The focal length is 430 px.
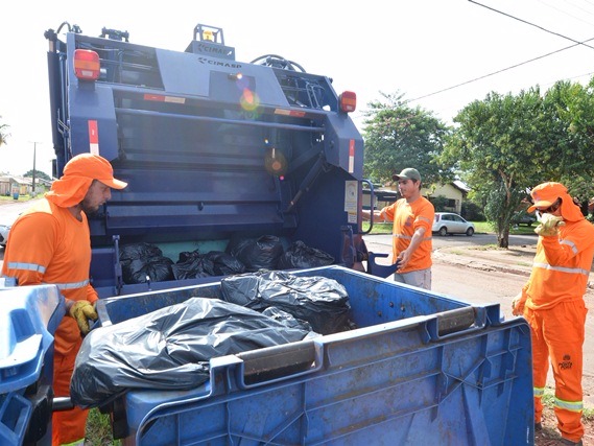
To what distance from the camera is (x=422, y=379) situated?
1559 mm

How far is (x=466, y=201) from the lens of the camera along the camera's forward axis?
115 feet

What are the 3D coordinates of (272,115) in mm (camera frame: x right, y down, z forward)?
(-224, -1007, 4049)

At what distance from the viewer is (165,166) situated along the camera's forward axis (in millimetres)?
4116

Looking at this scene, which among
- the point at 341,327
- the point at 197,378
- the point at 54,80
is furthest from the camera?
the point at 54,80

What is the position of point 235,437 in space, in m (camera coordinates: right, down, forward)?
(-0.17, 0.59, 1.19)

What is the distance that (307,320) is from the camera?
209 centimetres

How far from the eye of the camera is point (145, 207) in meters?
3.97

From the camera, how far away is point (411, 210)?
3968 millimetres

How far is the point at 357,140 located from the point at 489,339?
7.84ft

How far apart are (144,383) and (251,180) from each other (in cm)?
339

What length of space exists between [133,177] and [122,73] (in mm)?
896

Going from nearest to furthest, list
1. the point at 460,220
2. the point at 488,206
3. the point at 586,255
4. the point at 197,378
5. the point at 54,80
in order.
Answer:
1. the point at 197,378
2. the point at 586,255
3. the point at 54,80
4. the point at 488,206
5. the point at 460,220

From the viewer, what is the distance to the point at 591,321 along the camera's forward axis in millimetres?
5713

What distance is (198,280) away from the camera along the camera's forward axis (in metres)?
3.35

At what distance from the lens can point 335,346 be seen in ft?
4.49

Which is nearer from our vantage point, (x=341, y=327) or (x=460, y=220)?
(x=341, y=327)

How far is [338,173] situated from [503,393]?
98.3 inches

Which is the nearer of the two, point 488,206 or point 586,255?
point 586,255

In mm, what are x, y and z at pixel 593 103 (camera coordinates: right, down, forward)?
(7094, -2848, 10284)

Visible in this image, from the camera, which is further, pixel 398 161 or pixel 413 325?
pixel 398 161

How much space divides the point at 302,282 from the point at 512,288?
271 inches

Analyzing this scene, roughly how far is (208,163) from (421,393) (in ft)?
10.5
